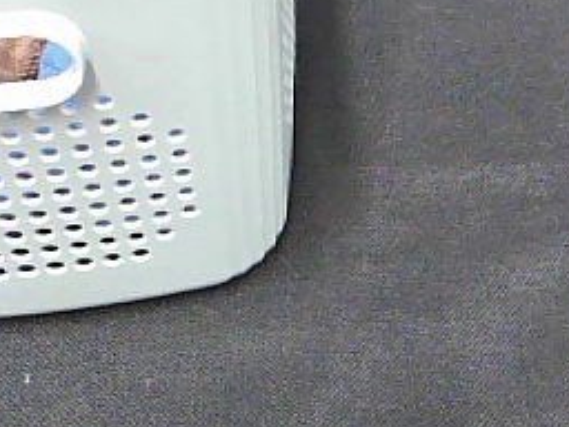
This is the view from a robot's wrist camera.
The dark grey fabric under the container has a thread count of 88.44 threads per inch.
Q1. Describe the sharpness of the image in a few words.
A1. Somewhat soft and grainy

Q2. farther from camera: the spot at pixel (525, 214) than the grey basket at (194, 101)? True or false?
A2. true

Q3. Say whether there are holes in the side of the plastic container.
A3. Yes, the container's side has many small holes.

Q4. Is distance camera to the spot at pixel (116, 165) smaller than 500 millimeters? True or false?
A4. true

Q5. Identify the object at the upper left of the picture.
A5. It is a light grey plastic basket.

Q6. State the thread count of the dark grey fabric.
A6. 88.44 threads per inch

